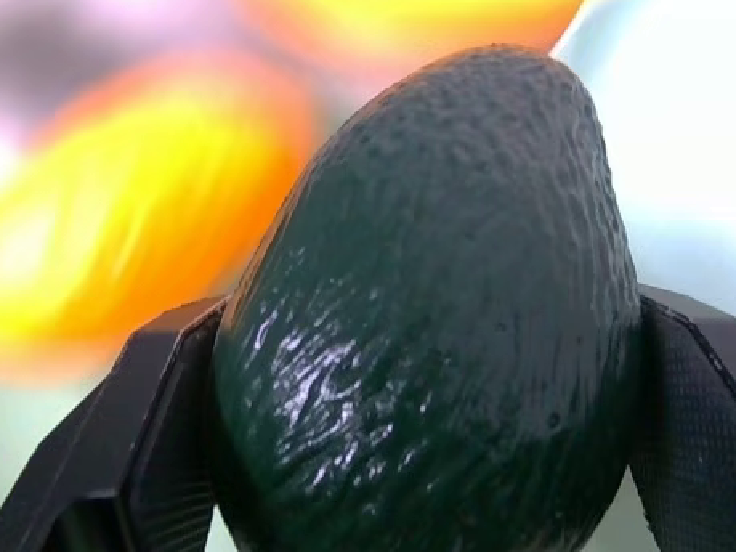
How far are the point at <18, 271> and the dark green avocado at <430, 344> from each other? 13.7 cm
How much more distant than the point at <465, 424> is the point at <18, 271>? 9.7 cm
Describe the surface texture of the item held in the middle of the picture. bumpy, wrinkled and shiny
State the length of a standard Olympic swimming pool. A standard Olympic swimming pool is 50 metres long.
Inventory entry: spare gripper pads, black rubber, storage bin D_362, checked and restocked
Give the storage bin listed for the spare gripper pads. D_362
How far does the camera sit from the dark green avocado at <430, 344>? 6.4 cm
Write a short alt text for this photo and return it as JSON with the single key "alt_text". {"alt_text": "Close-up of a dark green avocado between black gripper fingers, with blurred yellow-orange objects behind it"}
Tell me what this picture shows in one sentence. A dark green avocado is seen up close between two black gripper fingers, with out-of-focus yellow and orange rounded shapes in the background.
